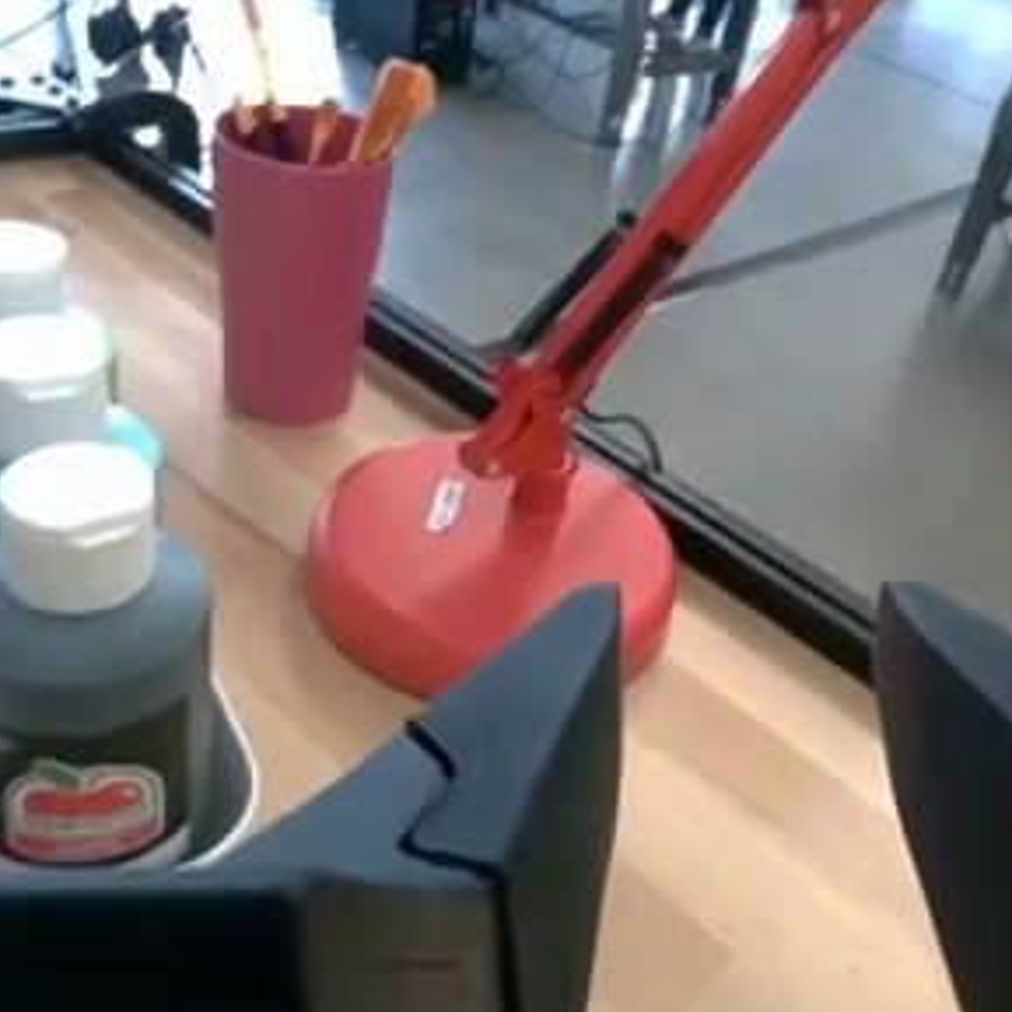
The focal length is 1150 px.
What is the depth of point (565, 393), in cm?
43.6
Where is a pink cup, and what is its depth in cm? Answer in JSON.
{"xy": [295, 211], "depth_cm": 47.0}
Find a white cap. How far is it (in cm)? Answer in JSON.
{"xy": [78, 495], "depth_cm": 21.3}
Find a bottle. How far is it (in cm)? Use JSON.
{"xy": [78, 607], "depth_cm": 21.7}
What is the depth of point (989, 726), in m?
0.08
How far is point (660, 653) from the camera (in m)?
0.46
